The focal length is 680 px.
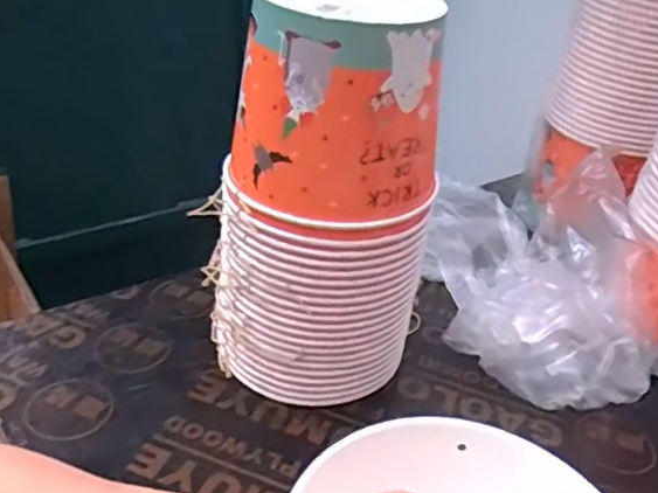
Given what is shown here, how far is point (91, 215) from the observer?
1438mm

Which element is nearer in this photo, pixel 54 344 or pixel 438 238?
pixel 54 344

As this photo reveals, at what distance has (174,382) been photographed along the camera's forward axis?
55.4 centimetres

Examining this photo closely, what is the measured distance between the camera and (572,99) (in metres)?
0.777

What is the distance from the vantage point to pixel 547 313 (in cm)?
55.6

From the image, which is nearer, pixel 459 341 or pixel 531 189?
pixel 459 341

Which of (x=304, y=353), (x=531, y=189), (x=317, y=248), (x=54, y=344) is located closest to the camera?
(x=317, y=248)

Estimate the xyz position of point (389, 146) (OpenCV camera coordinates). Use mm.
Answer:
(40, -66, 450)

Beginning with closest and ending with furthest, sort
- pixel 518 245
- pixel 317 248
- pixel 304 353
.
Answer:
1. pixel 317 248
2. pixel 304 353
3. pixel 518 245

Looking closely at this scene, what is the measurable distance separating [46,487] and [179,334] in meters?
0.331

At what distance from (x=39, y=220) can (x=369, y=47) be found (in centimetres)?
115.5

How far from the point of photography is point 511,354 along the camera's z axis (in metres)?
0.551

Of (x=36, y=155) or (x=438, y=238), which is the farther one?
(x=36, y=155)

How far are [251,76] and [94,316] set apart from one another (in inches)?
11.38

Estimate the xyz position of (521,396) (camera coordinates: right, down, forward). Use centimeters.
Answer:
(16.2, 12.6, 56.7)

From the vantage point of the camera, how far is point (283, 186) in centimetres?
46.0

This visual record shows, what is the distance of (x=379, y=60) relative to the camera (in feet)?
1.369

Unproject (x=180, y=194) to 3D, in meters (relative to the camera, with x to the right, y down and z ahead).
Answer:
(-0.337, -0.118, 1.535)

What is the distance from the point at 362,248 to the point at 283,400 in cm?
15.4

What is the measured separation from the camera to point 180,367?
0.571m

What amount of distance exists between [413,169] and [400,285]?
102 millimetres

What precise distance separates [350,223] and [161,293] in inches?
10.49

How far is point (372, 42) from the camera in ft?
1.344
